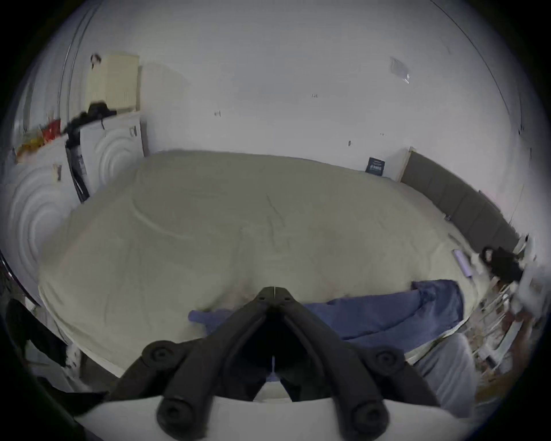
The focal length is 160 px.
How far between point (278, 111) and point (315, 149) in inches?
15.13

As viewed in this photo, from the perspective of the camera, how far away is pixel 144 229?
33.3 cm

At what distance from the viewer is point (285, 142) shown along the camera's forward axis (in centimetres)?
106.9

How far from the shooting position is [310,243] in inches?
15.28

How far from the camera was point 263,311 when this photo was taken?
0.080 m

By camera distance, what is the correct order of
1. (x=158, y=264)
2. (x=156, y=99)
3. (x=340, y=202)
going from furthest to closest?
(x=156, y=99)
(x=340, y=202)
(x=158, y=264)

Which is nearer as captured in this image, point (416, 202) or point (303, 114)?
point (416, 202)

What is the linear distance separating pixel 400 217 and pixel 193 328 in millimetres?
803

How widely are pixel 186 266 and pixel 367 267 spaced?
0.404 metres

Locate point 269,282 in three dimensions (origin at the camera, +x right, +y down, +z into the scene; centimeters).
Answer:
(-1.2, 11.4, 28.8)

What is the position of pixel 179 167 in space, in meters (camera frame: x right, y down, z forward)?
(-0.473, -0.261, 0.679)

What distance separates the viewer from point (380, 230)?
0.484 metres

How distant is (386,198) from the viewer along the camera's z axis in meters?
0.723

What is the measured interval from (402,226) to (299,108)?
3.104ft

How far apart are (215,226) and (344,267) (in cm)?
32.2

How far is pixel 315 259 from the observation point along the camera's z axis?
350 mm

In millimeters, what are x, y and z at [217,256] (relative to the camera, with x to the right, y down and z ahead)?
(-121, 72, 317)

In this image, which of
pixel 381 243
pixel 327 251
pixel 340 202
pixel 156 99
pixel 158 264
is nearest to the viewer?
pixel 158 264

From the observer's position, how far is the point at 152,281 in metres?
0.238

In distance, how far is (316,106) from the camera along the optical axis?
0.914 metres

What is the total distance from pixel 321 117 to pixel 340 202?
75.6 cm

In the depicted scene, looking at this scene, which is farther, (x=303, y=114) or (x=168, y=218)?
(x=303, y=114)

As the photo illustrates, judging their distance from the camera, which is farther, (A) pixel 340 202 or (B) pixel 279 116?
(B) pixel 279 116
